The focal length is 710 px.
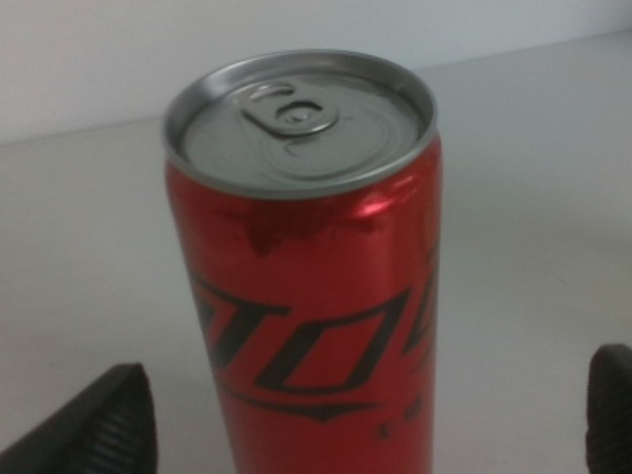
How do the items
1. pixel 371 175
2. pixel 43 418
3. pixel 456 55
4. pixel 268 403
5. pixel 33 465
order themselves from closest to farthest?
pixel 33 465
pixel 371 175
pixel 268 403
pixel 43 418
pixel 456 55

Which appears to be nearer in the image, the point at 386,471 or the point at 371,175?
the point at 371,175

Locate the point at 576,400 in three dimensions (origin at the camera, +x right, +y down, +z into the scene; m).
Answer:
(0.096, 0.061, 0.260)

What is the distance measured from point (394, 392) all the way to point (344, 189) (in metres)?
0.056

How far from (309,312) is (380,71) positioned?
0.071 m

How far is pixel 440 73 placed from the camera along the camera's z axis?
0.486 m

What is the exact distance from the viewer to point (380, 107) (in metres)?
0.162

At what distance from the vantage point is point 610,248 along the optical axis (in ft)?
1.069

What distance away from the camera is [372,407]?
156 millimetres

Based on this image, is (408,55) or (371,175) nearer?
(371,175)

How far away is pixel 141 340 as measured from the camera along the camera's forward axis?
0.306 m

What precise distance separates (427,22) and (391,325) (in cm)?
37.2

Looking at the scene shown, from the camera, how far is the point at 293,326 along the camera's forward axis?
0.447ft

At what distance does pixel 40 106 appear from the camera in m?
0.456

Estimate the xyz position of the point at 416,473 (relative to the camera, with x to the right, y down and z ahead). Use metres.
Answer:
(0.027, 0.063, 0.190)

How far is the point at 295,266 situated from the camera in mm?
129

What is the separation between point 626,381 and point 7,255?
326 mm
